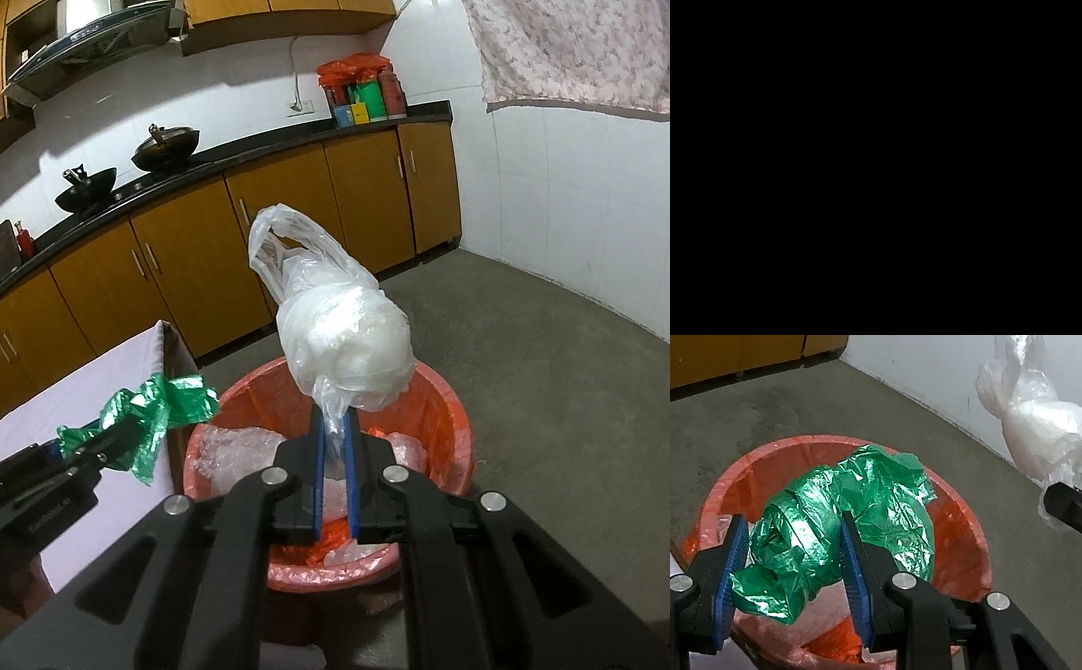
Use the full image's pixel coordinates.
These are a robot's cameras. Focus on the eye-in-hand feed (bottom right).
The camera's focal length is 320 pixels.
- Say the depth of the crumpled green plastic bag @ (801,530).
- 0.104 metres
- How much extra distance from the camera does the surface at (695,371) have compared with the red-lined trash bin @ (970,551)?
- 0.680 metres
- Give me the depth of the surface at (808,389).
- 1.400 metres
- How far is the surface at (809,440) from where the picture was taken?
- 0.350 metres
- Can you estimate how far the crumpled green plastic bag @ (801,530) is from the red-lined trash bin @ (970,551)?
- 0.259 metres
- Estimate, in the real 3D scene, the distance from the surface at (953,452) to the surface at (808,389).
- 0.735 metres
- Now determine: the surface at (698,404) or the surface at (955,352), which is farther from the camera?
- the surface at (955,352)
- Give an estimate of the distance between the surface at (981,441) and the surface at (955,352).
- 0.446 metres
